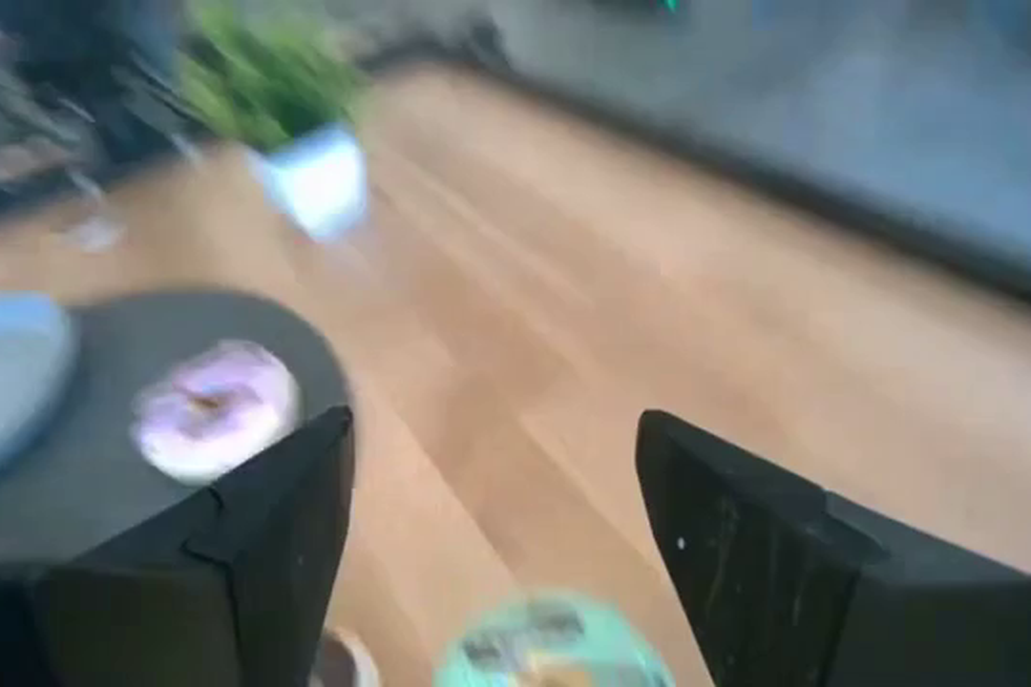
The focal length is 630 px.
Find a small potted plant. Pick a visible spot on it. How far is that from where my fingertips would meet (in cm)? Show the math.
Where the fingertips would meet: pixel (506, 450), depth ~ 10.9 cm
Small potted plant: pixel (270, 83), depth ~ 40.2 cm
Ahead = object depth - fingertip depth = 40.2 - 10.9 = 29.3 cm
Right of the fingertips ~ -12.4 cm
Down from the fingertips ~ -18.8 cm
Total distance = sqrt(ahead**2 + right**2 + down**2) = sqrt(29.3**2 + (-12.4)**2 + (-18.8)**2) = 37.0 cm
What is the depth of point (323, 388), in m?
0.348
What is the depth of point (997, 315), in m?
0.308
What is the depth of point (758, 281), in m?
0.356
